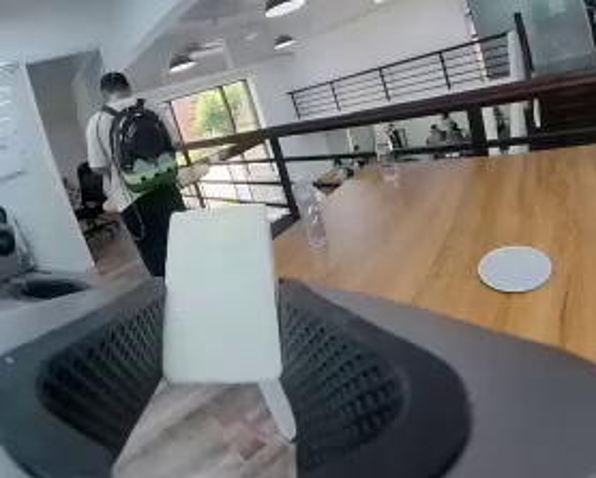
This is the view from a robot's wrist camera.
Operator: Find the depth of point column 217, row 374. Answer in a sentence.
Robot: I'd estimate 4.6 inches.
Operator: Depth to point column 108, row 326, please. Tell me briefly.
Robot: Approximately 3.2 inches.
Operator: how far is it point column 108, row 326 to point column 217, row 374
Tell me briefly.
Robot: Just about 1.8 inches.
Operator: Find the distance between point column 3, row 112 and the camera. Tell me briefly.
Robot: Roughly 81.0 inches.
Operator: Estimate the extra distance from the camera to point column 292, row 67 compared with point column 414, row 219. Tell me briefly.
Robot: 241.6 inches farther.
